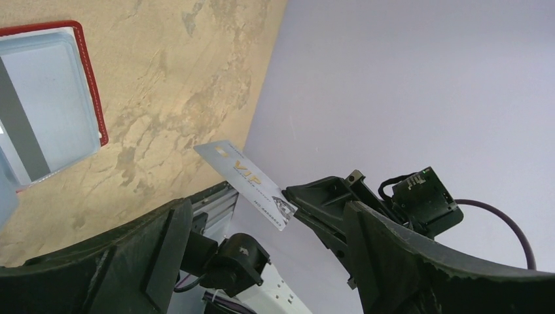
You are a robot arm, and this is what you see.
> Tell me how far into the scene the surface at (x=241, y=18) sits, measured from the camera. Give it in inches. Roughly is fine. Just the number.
18
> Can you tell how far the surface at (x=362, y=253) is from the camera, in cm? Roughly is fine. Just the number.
12
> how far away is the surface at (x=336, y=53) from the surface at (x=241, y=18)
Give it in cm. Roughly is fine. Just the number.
30
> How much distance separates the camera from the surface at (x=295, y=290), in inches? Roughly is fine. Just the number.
29
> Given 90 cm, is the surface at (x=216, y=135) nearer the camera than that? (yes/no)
Yes.
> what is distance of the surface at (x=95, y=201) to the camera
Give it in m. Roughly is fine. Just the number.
0.27
